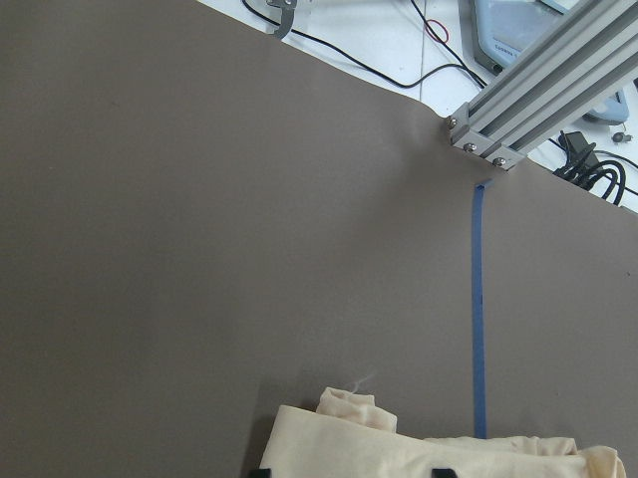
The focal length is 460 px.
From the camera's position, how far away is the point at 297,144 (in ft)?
1.087

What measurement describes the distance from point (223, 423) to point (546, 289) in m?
0.283

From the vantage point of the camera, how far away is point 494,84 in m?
0.360

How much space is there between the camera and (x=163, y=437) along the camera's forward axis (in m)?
0.224

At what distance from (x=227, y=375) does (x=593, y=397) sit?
28.7 cm

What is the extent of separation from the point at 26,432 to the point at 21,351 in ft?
0.119

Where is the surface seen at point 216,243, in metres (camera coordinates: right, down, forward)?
(-0.061, 0.001, 0.276)

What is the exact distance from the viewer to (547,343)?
0.359 metres

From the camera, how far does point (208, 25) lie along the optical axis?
0.340m

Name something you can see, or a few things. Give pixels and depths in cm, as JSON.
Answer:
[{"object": "aluminium post", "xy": [538, 90], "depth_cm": 33.8}]

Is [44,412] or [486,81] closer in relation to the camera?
[44,412]

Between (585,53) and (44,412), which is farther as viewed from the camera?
(585,53)

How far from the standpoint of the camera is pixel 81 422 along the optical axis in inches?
8.36

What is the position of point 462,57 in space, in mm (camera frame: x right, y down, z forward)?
(205, -265, 665)

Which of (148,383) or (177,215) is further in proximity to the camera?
(177,215)

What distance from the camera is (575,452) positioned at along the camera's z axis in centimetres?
31.3

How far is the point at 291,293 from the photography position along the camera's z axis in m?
0.283

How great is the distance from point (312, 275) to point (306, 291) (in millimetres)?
12
